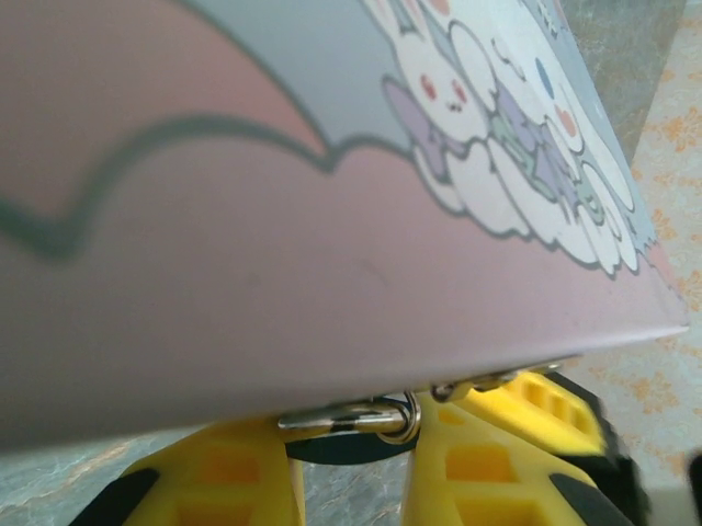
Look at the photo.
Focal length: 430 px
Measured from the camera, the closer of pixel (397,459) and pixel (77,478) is pixel (77,478).
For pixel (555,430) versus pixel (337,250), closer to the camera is pixel (337,250).
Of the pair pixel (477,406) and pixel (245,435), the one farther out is pixel (477,406).
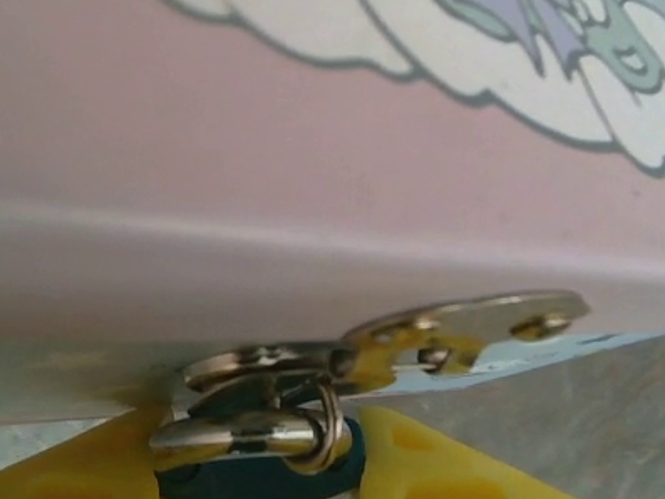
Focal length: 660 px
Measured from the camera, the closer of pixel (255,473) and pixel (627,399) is pixel (255,473).
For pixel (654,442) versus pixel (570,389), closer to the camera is pixel (570,389).
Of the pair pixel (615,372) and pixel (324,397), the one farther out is pixel (615,372).
